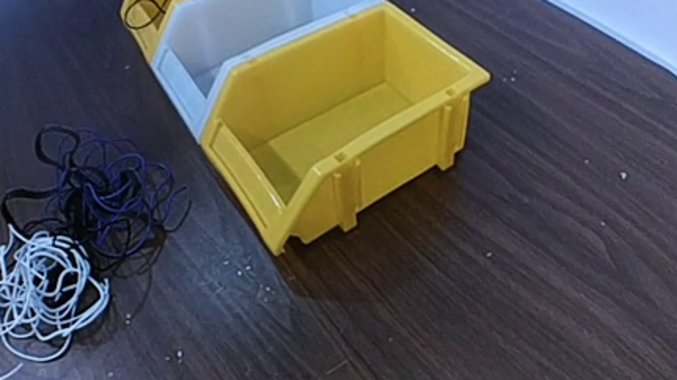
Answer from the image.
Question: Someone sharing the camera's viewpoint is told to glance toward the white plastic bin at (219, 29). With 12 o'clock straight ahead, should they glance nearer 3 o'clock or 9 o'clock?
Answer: 9 o'clock.

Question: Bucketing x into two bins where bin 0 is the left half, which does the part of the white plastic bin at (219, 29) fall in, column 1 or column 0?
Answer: Column 0.

